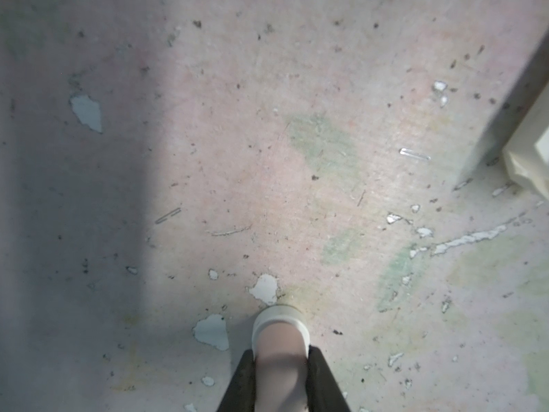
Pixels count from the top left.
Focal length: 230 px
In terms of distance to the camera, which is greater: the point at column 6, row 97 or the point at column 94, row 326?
the point at column 94, row 326
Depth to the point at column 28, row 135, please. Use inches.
~3.1 inches
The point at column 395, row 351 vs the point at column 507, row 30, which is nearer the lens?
the point at column 507, row 30
